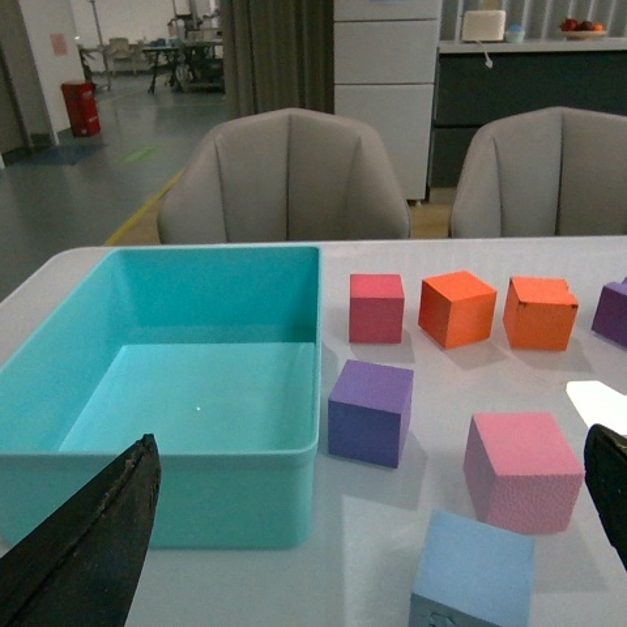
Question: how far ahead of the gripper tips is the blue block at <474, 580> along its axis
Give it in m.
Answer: 0.092 m

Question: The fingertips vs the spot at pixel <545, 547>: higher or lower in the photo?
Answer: Higher

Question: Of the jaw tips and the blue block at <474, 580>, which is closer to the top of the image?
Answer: The jaw tips

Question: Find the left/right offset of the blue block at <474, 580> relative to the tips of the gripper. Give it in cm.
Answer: Right by 7.9 cm

